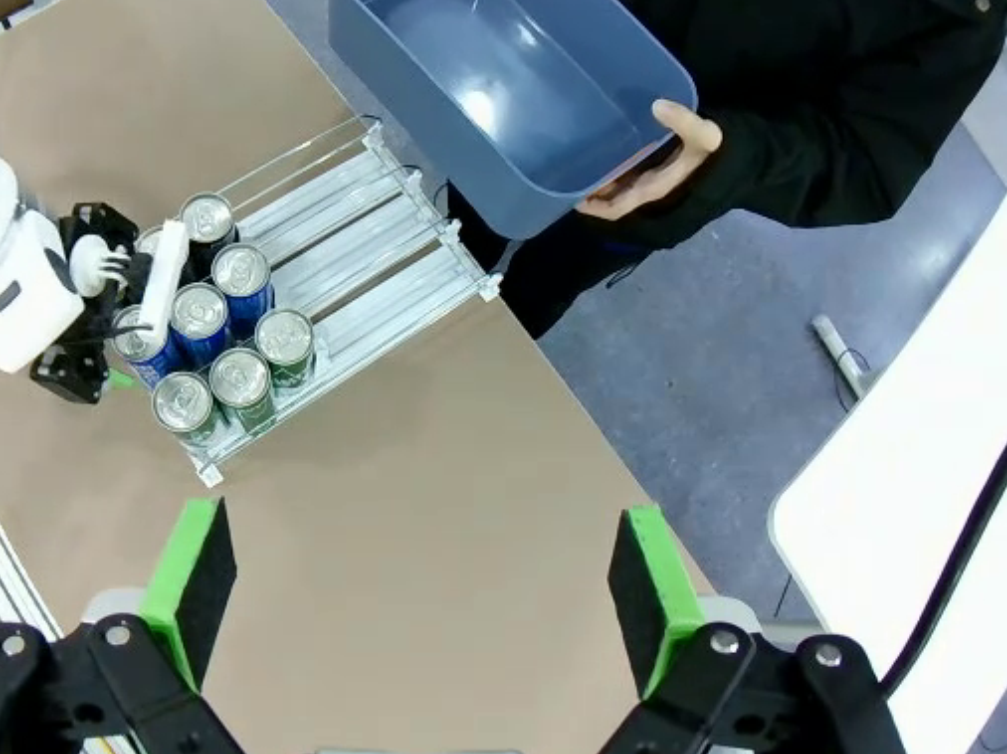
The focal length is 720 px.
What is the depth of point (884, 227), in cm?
208.1
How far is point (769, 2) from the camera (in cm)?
51.1
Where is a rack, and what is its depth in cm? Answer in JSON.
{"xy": [367, 261], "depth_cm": 78.9}
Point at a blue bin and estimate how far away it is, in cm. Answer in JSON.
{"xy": [522, 78], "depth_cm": 61.3}
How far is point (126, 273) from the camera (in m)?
0.42
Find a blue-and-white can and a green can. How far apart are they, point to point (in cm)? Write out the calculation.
Blue-and-white can: pixel (200, 311), depth ≈ 60.5 cm
Green can: pixel (239, 373), depth ≈ 59.4 cm
Offset across the image ≈ 6.5 cm
Depth offset = 60.5 - 59.4 = 1.1 cm
Distance = √(offset across the image² + depth offset²) = √(6.5² + 1.1²) = 6.6 cm
